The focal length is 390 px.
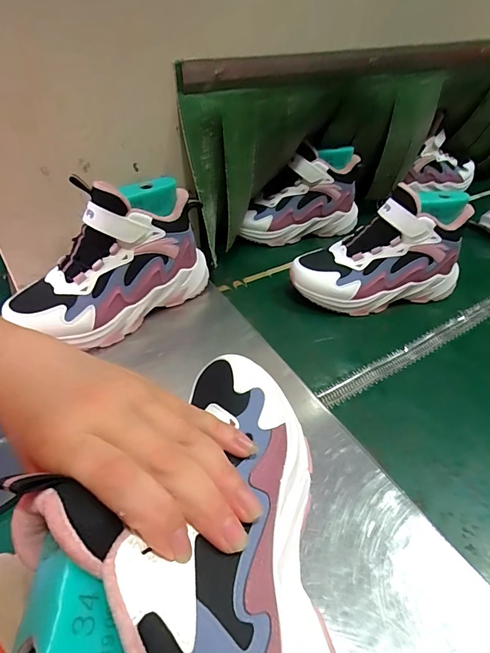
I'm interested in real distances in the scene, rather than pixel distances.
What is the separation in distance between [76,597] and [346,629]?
18.0 cm

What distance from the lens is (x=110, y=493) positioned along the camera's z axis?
0.150 m

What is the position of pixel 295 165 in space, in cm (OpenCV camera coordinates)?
(7.9, -25.2, 61.5)

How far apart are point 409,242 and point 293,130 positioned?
22.0cm

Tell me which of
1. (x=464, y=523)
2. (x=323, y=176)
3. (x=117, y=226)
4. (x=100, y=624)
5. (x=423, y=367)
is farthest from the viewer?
(x=323, y=176)

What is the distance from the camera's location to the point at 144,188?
42.5 cm

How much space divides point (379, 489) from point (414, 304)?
0.313 meters

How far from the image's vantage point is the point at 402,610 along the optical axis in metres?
0.248

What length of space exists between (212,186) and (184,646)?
1.524ft

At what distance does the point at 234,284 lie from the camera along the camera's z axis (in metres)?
0.570

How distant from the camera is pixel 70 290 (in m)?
0.410

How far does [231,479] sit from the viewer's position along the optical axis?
0.623 feet

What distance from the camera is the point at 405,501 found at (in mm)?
301

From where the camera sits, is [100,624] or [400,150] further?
[400,150]

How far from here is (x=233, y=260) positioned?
653 mm

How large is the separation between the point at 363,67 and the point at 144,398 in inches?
21.07

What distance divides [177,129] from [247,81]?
0.102 metres

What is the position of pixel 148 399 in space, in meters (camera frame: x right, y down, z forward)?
(-0.049, 0.037, 0.198)

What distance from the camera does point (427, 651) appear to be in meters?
0.233

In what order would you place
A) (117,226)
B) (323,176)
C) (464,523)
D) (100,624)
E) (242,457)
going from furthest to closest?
(323,176) > (117,226) > (464,523) > (242,457) > (100,624)

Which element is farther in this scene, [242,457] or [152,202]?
[152,202]

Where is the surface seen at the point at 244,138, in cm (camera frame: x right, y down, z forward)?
(-0.1, -23.6, 49.3)

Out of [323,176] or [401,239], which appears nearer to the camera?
[401,239]
